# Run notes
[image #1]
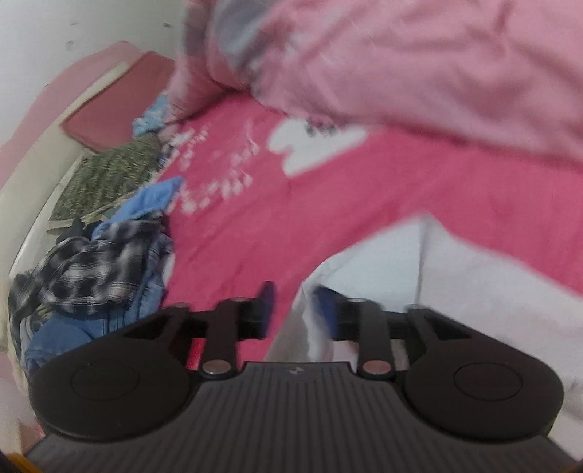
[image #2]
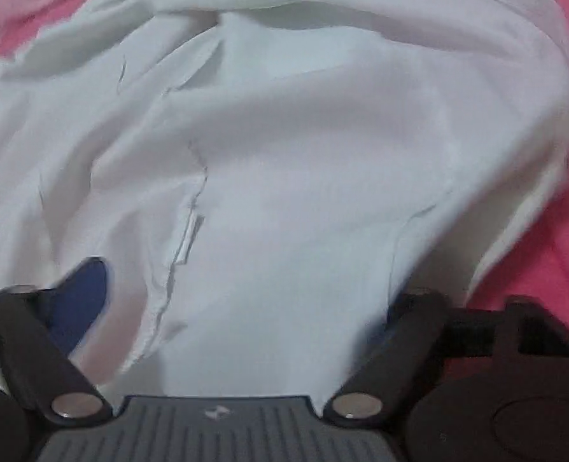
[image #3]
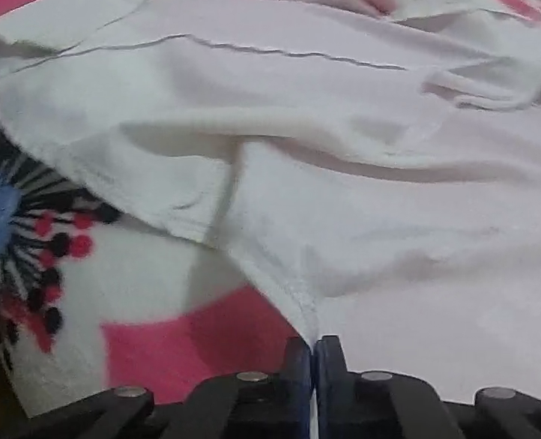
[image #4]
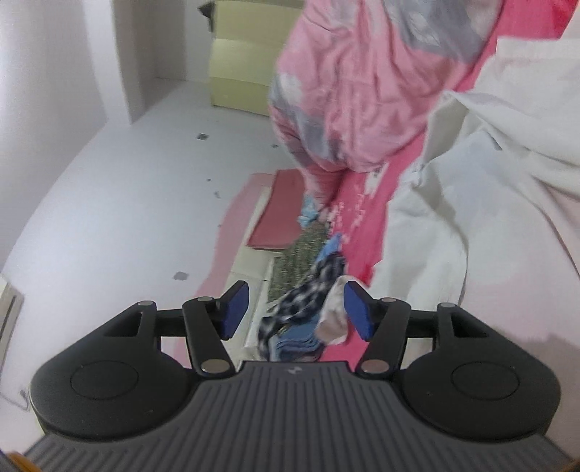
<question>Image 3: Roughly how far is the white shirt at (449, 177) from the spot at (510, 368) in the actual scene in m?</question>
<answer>About 0.114 metres.</answer>
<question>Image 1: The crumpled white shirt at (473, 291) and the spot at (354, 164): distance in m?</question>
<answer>About 0.155 metres.</answer>
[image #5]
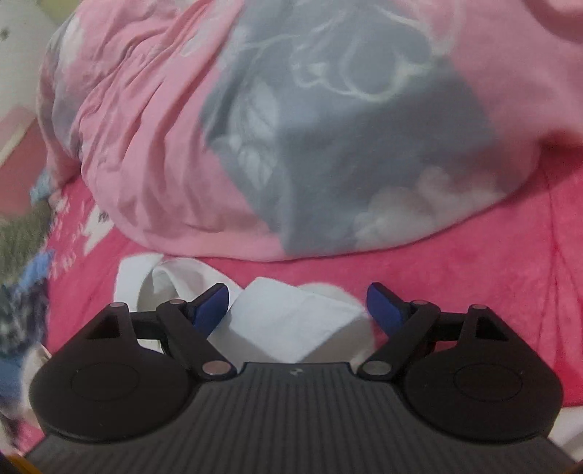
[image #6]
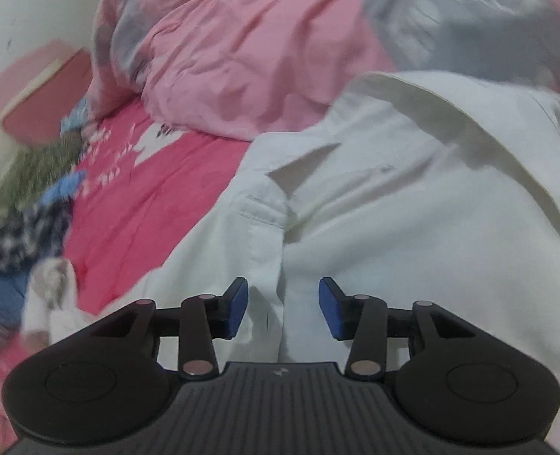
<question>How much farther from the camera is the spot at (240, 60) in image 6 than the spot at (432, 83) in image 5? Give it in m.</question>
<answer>0.161 metres.</answer>
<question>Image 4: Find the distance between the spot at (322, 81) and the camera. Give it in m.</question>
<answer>About 0.686 metres.</answer>
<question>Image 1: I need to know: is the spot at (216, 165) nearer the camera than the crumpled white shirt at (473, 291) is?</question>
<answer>Nope.</answer>
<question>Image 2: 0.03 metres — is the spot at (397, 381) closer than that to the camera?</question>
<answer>Nope.</answer>
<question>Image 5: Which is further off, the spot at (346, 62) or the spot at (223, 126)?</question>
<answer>The spot at (223, 126).</answer>
